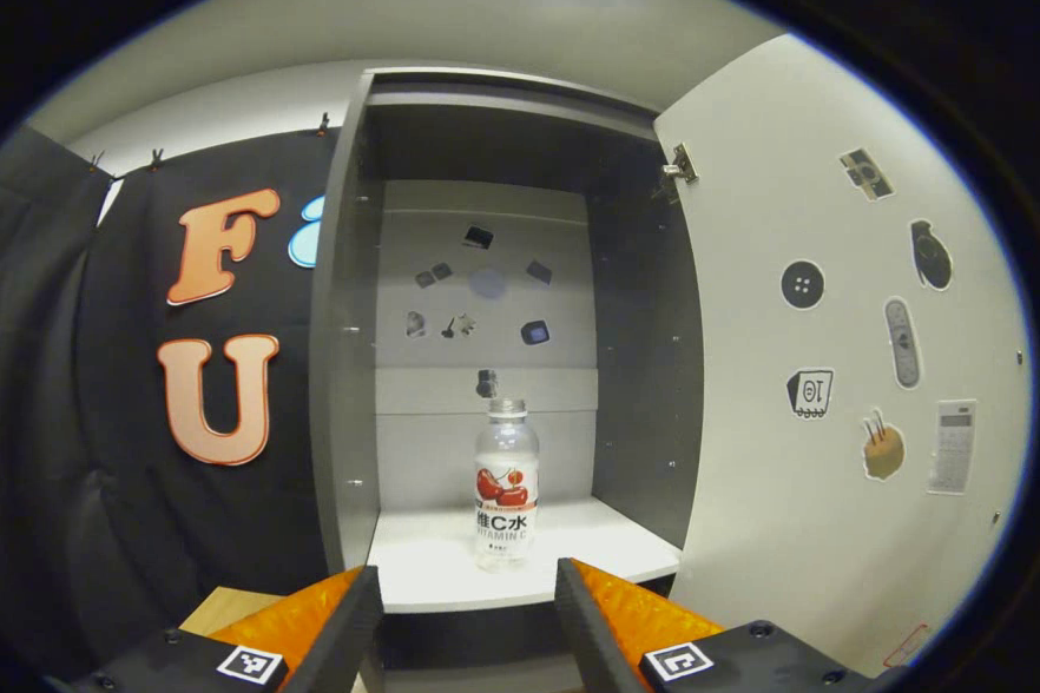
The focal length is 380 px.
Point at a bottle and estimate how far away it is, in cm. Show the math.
Pixel: (506, 489)
Edge pixels: (475, 484), (538, 484)
Size in the image = 538 - 475 = 63 px
Actual size: about 6.1 cm
Depth = focal length * actual size / size in the image = 380 * 6.1 / 63 = 36.8 cm
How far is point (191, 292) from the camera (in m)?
0.694
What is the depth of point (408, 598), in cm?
31.8
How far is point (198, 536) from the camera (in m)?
0.720
